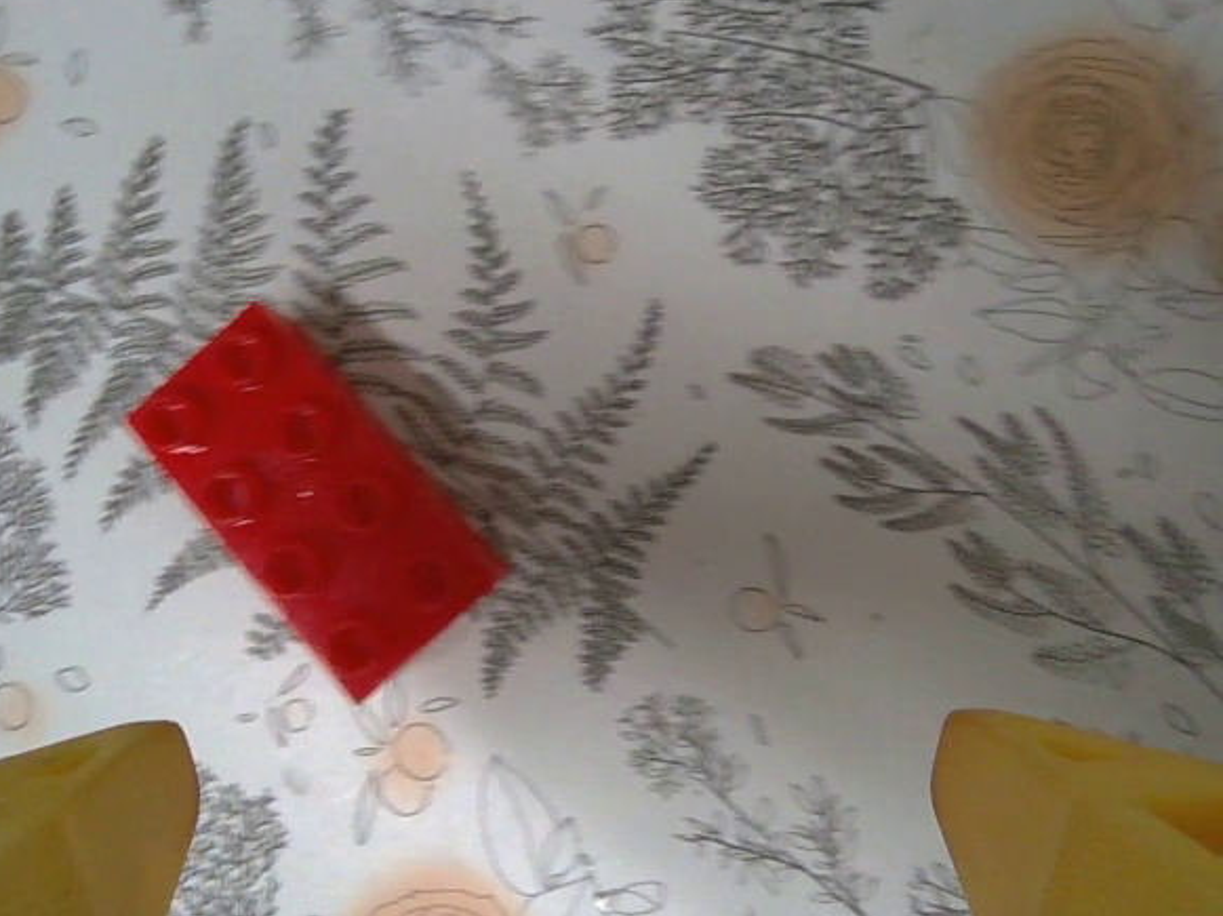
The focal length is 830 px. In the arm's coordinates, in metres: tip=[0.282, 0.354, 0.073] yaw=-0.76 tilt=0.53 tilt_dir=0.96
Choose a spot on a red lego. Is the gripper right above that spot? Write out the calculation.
Red lego: pixel (321, 495)
Where the gripper would land: (588, 666)
Offset right in the image: about -0.042 m
Offset up in the image: about 0.031 m
Image right, in the arm's axes = (cos(yaw), sin(yaw)) = (cos(-0.76), sin(-0.76)) = (0.725, -0.689)
Image up, in the arm's axes = (-sin(yaw), cos(yaw)) = (0.689, 0.725)
Move = offset right * image right + offset up * image up = -0.042 * (0.725, -0.689) + 0.031 * (0.689, 0.725) = (-0.009, 0.051) m
Goal = tip + move = (0.282, 0.354) + (-0.009, 0.051) = (0.273, 0.405) m
Length of the move = sqrt((-0.009)^2 + 0.051^2) = 0.052 m
Lined up (within 0.02 m)? 0.052 >= 0.02, so no
